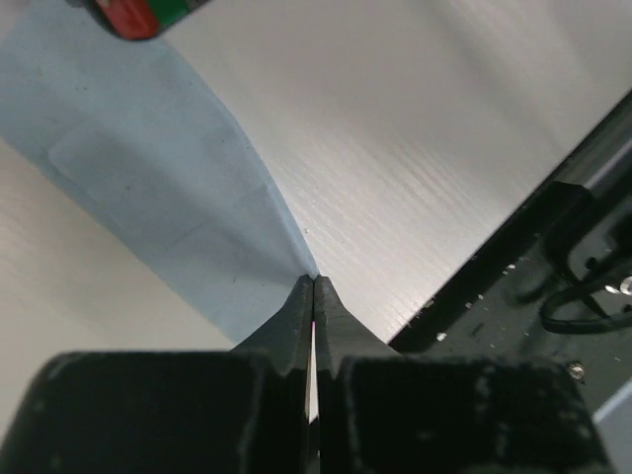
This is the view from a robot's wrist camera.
the depth at the black base rail at <553, 297> (cm)? Answer: 19.2
Find the distance between the light blue cloth at <158, 189> and the camera. In cm, please. Answer: 14.8
Would you say the surface at <495, 250> is behind the surface at <324, 25>, depth-wise, from the camera's view? Yes or no? Answer: Yes
camera to the surface at <92, 308> distance pls
In cm, please. Answer: 15.9
I need the depth offset of the surface at <86, 268> relative to the surface at <61, 414>, please. In cm, please. Answer: 12.2
